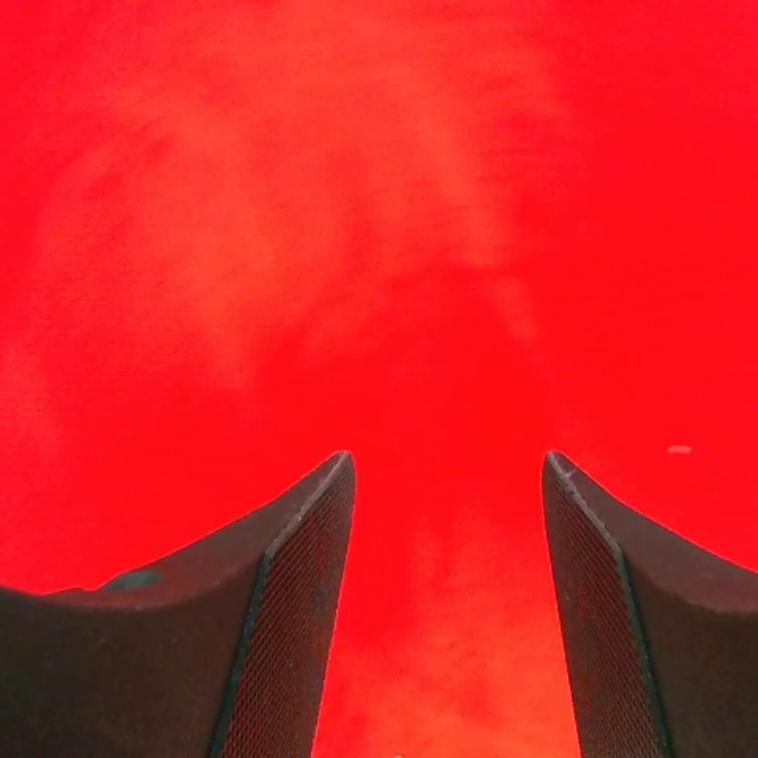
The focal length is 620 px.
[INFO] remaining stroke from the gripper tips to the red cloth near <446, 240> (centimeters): 13
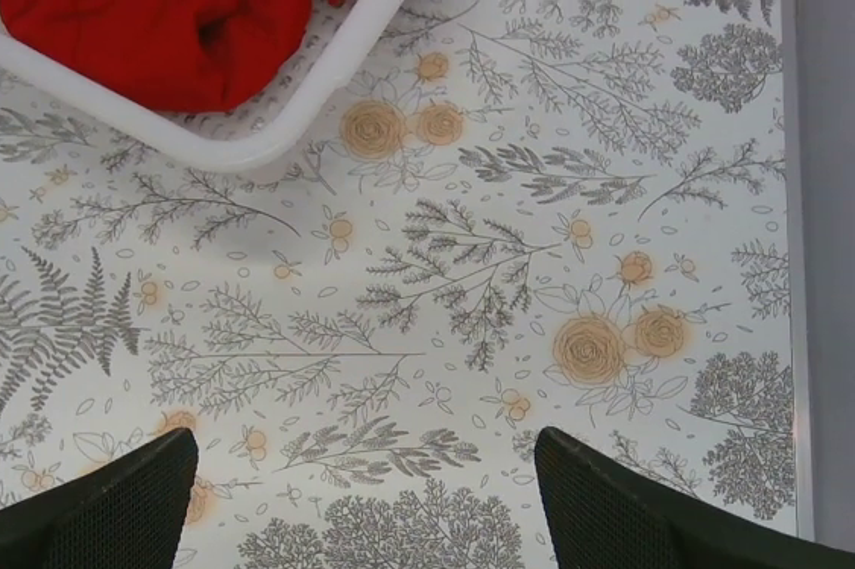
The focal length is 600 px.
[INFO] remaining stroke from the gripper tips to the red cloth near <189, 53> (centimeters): 25
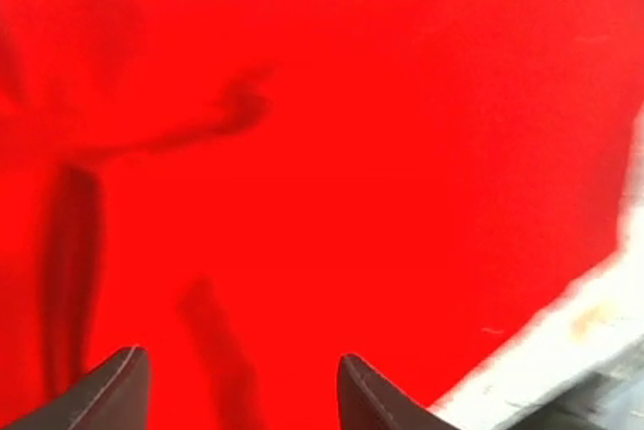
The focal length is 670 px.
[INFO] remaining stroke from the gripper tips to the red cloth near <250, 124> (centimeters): 12
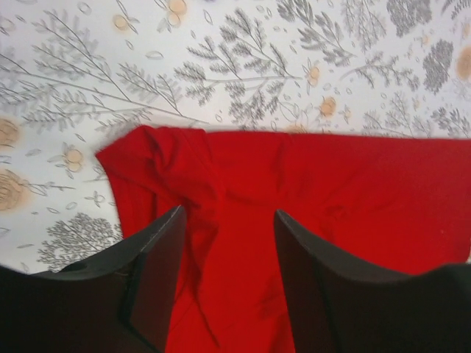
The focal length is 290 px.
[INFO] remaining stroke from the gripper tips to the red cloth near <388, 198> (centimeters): 14
